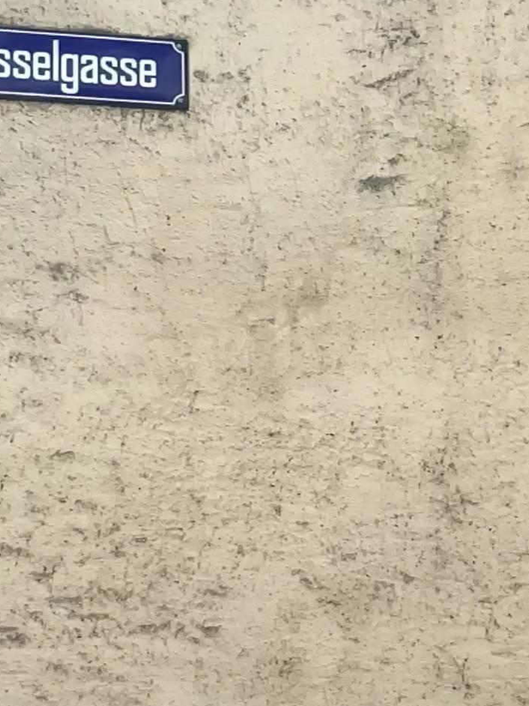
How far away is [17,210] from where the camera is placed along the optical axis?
3358mm

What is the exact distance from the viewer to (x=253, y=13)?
362cm

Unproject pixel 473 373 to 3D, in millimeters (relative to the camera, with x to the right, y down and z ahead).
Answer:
(612, 61, 3528)

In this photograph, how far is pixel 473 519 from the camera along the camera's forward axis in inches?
136

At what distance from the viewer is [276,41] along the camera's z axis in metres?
3.62

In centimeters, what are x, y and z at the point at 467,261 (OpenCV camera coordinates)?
(60, -27, 359)

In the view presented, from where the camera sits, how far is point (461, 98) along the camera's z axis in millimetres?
3693

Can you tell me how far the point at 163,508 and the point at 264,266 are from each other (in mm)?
753

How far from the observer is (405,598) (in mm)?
3358

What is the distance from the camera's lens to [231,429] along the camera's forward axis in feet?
11.0

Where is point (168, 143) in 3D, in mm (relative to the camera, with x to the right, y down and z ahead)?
(-273, -600, 3486)

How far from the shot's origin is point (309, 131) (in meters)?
3.58

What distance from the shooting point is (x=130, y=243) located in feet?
11.2
